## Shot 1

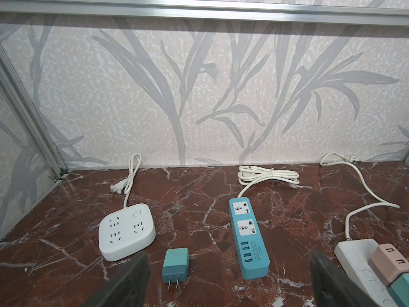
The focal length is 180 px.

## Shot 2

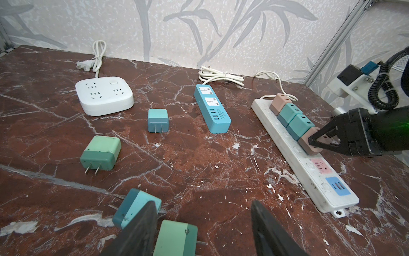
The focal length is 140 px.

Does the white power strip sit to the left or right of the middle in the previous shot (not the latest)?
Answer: right
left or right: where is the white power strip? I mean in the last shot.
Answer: right
